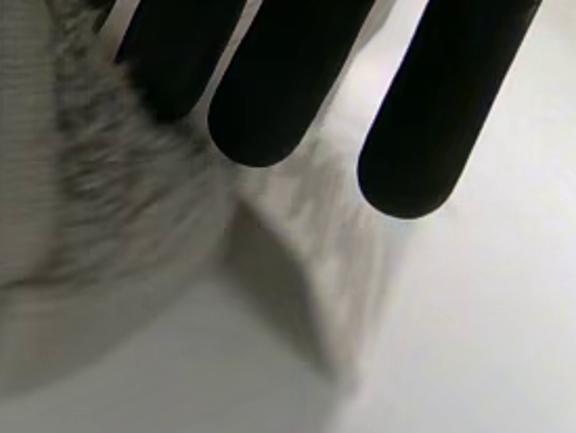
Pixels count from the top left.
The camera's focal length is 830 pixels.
**How much distance separates the camera from the surface at x=568, y=344? Give it in centimeters.**
26.9 centimeters

**Please estimate how far the surface at x=436, y=388 lies from the surface at x=549, y=279. Give it in centimeters.**
7.6 centimeters

**Tell me the distance from the viewpoint to the surface at x=436, y=388. Give it in centimeters.**
22.7 centimeters

**I need the actual distance from the surface at x=447, y=277 to the surface at x=396, y=342, not the on-screen one. Give it in centimeters.**
3.7 centimeters

**Tell me how far into the scene the surface at x=549, y=279 sits, measured from the camera. Give it in centimeters.**
28.4 centimeters

**Who's closer to the camera, the surface at x=562, y=176 or the surface at x=447, y=277?**
the surface at x=447, y=277

**I want to know how far the surface at x=396, y=342 is from the camera. Give it in centimeters.**
22.9 centimeters

